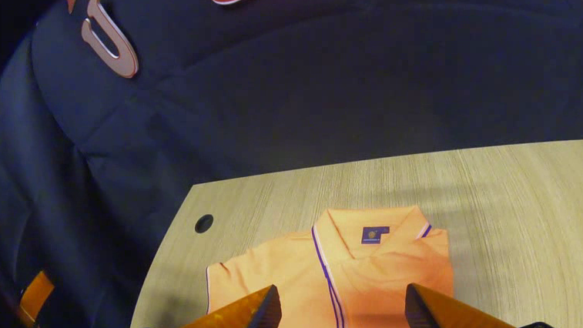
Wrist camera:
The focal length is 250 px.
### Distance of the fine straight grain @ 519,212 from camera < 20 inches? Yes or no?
Yes.

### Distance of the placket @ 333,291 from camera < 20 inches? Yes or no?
Yes.

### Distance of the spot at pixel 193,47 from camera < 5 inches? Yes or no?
No.

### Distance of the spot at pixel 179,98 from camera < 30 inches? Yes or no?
Yes.

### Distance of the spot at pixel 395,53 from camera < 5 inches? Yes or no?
No.

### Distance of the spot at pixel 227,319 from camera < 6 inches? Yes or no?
Yes.

